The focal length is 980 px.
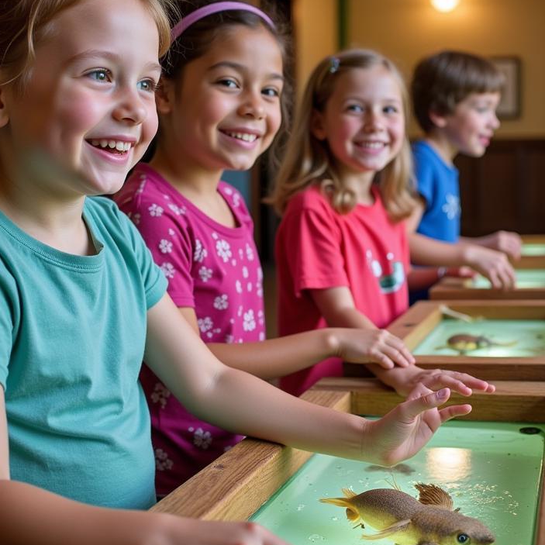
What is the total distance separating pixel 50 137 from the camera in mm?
986

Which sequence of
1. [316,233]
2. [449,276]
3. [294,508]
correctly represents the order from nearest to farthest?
[294,508], [316,233], [449,276]

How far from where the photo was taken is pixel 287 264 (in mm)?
2048

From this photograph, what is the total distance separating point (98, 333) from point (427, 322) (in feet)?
3.15

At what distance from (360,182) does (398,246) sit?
0.68 ft

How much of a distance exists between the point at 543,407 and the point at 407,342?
1.40 ft

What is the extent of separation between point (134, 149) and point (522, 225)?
10.7 metres

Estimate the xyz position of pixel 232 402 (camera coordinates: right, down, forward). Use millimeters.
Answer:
(-48, 157, 1181)

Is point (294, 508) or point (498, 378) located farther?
point (498, 378)

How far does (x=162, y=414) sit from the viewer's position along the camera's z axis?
1487 millimetres

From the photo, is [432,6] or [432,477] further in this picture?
[432,6]

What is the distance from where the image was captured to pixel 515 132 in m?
11.2

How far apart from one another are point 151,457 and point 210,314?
484 mm

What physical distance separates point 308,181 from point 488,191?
9.42 m

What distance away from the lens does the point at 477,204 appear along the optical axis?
445 inches

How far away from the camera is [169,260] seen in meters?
1.51

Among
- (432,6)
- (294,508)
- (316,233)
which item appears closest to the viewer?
(294,508)

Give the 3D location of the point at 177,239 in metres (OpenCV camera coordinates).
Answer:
(-0.15, -0.05, 1.55)

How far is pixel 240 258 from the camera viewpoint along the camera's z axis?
5.60ft

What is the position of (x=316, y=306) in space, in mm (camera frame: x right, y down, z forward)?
(90, 69, 1994)

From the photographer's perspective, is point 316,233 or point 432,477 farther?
point 316,233

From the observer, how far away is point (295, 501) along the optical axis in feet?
3.33

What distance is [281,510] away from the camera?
986 mm
